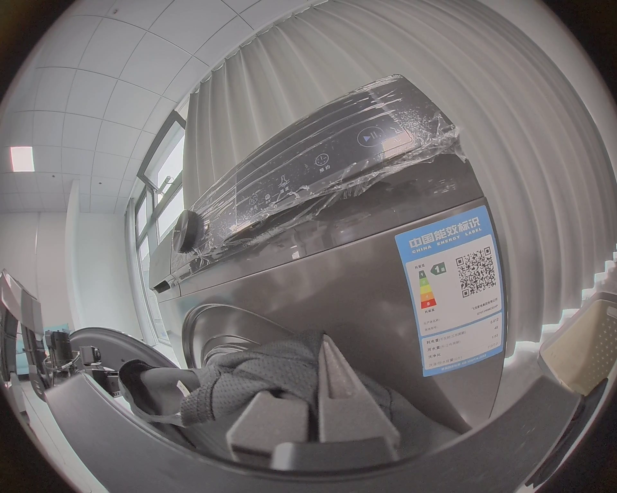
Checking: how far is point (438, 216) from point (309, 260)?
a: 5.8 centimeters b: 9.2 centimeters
b: 9.2 centimeters
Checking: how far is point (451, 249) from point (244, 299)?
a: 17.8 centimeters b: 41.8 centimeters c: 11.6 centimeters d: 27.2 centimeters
a: 17.8 centimeters
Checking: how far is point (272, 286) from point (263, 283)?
0.9 centimeters
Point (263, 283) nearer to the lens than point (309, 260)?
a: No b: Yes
a: No
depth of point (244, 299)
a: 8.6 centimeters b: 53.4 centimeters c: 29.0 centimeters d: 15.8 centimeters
d: 15.8 centimeters
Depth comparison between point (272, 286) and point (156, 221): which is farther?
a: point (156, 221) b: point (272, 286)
a: point (156, 221)
